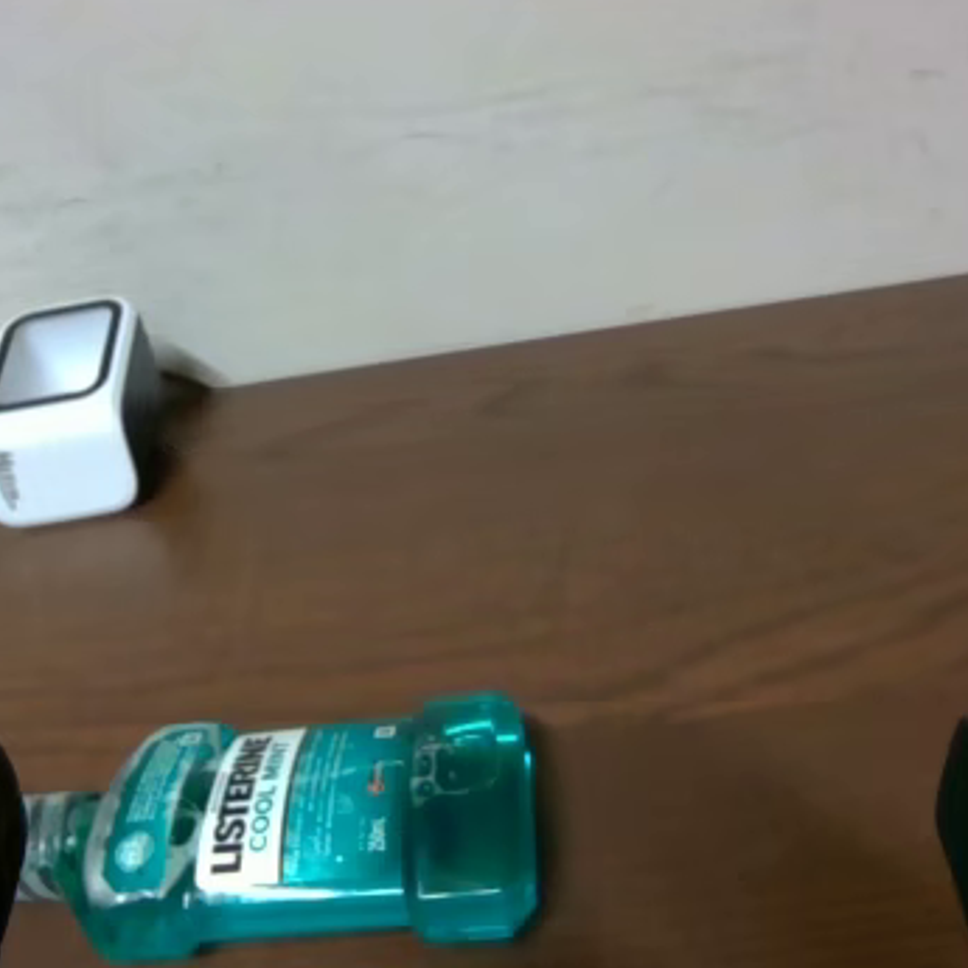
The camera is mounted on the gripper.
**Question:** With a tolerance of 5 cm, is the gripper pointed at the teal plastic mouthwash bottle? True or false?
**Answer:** false

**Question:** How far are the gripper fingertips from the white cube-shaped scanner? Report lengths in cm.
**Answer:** 43.0

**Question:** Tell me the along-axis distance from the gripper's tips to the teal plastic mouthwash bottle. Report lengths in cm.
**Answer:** 11.7

